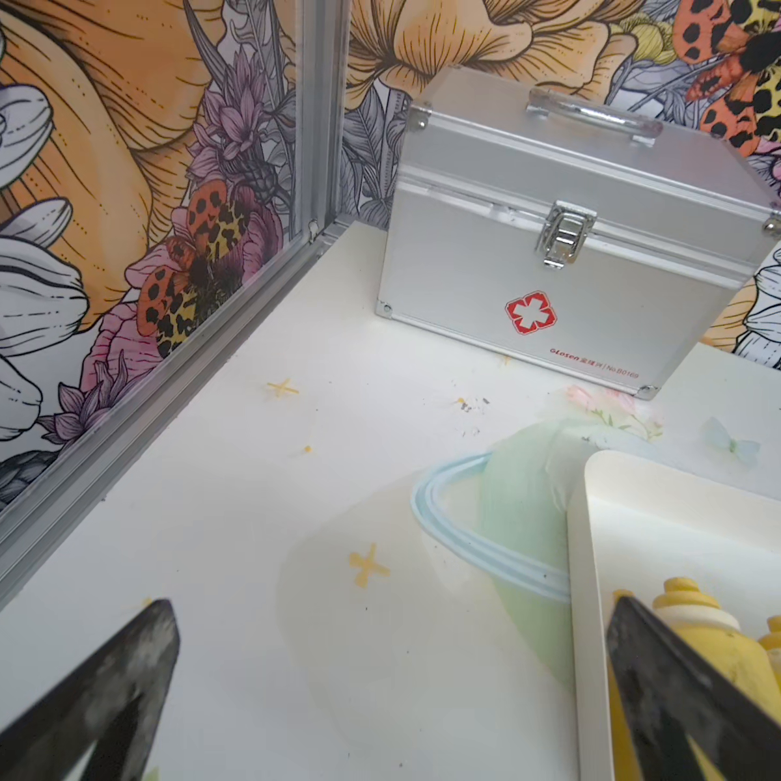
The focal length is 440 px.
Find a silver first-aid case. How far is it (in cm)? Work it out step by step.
Pixel: (583, 223)
Endpoints: (397, 177), (740, 287)
Apparent span = √((740 - 397)² + (287 - 177)²) = 360 px
Physical span ≈ 24.3 cm
Depth = focal length × physical span / apparent span = 440 × 24.3 / 360 = 29.7 cm
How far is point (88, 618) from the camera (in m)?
0.208
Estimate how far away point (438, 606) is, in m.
0.237
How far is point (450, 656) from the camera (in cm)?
22.2
